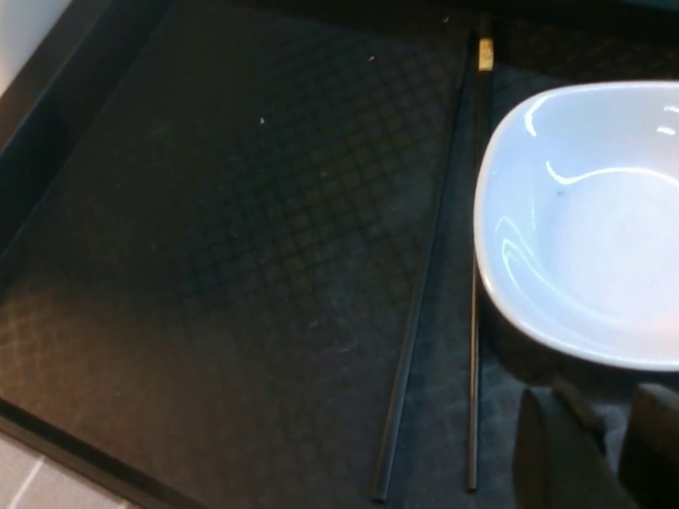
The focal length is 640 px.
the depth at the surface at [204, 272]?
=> 32 cm
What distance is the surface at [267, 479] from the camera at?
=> 26 cm
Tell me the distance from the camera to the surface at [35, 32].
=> 37 cm
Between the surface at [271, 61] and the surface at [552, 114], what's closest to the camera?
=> The surface at [552, 114]
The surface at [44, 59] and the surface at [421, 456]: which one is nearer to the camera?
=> The surface at [421, 456]
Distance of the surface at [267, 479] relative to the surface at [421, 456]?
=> 6 cm
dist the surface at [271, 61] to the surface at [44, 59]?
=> 13 cm
